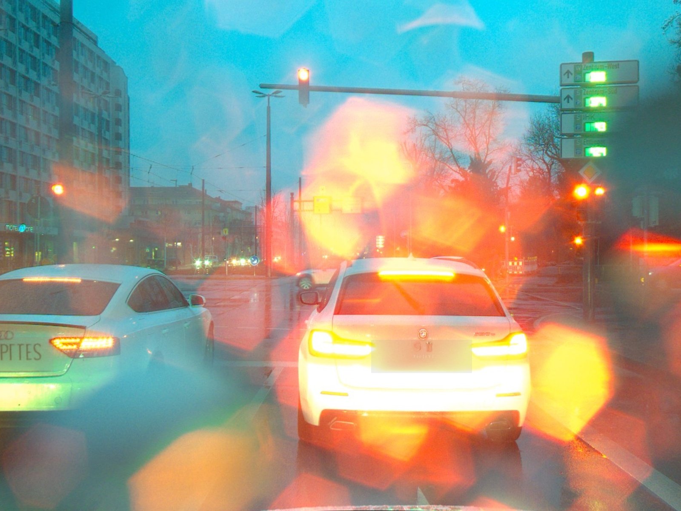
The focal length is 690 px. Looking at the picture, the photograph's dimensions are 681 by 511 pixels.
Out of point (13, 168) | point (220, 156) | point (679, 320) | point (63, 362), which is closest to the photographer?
point (63, 362)

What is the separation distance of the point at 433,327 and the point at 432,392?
0.43 m

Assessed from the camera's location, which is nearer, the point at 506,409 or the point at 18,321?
the point at 506,409

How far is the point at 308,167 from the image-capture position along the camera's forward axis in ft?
227

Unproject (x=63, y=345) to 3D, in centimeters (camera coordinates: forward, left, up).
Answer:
(514, 203, -63)

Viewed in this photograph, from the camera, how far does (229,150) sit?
4860 cm

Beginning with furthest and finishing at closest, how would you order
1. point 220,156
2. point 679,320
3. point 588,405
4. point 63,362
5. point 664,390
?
1. point 220,156
2. point 679,320
3. point 664,390
4. point 63,362
5. point 588,405

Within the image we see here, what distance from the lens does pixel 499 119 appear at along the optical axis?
16.6 meters

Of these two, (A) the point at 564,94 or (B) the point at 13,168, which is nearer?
(A) the point at 564,94

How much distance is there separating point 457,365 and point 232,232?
148 feet

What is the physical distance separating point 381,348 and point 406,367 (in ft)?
0.72

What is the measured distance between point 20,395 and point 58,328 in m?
0.51

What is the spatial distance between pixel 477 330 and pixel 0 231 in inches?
3143

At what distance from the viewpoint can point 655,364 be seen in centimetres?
939

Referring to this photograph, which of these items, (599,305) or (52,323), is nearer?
(599,305)

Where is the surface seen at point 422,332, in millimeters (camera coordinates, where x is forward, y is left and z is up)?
(4818, -574, -517)

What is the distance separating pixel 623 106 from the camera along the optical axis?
15874 millimetres

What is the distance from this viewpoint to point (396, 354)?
15.8 feet

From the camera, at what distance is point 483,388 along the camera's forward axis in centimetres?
483

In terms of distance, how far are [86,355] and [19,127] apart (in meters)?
84.0

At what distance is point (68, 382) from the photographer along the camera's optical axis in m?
5.10

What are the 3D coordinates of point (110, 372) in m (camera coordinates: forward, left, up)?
(5.21, 1.72, -0.83)

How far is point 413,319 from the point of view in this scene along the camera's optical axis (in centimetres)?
486
